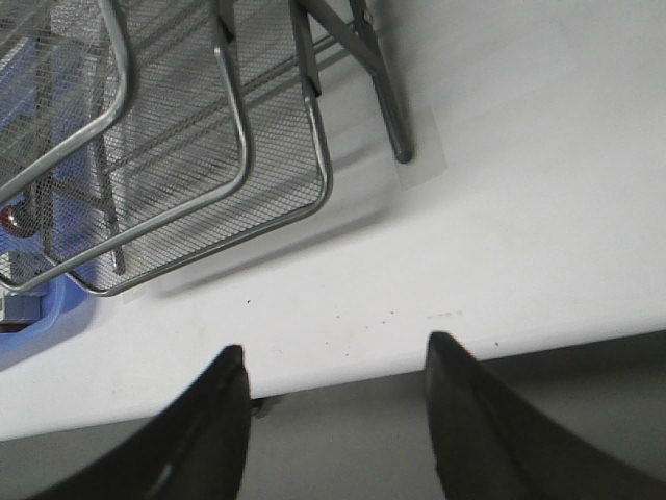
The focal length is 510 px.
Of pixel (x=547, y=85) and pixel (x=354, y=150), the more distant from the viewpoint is pixel (x=354, y=150).
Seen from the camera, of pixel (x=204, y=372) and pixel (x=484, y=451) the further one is pixel (x=204, y=372).
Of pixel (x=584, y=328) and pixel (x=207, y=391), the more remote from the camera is pixel (x=584, y=328).
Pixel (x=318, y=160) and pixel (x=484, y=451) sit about 0.207 meters from each other.
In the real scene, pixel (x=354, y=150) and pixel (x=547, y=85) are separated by 0.117 meters, point to point.
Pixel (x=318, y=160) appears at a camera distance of 0.267 meters.
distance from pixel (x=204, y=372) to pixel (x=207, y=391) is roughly 0.009 meters
